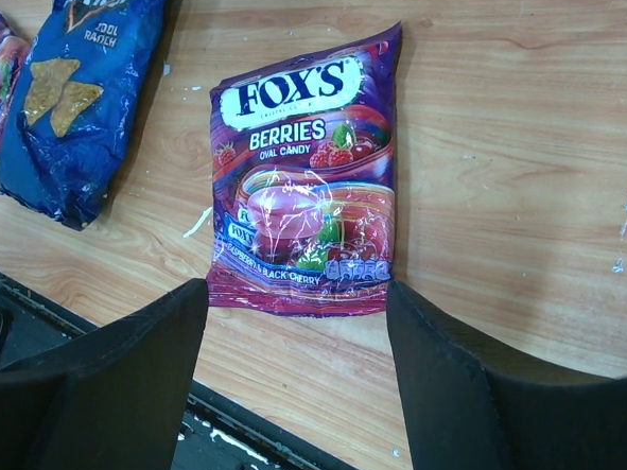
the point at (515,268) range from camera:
8.2 inches
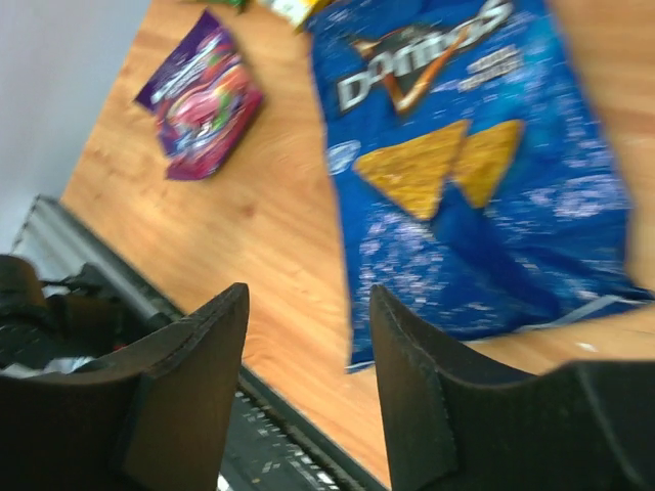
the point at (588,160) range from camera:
8.5 inches
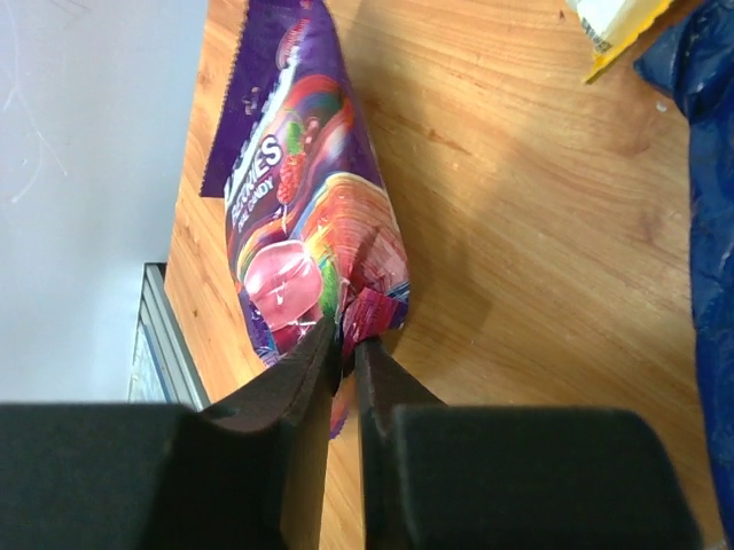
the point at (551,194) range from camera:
4.7 inches
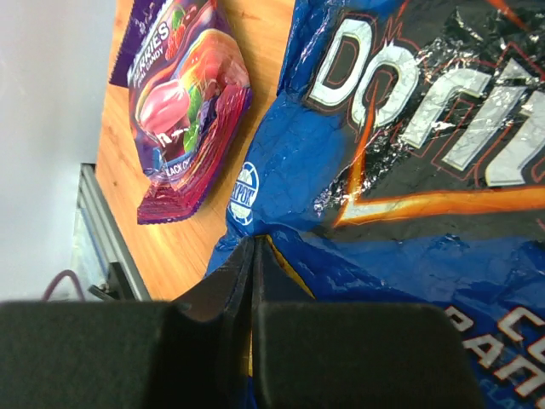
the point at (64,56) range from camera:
16.5 inches
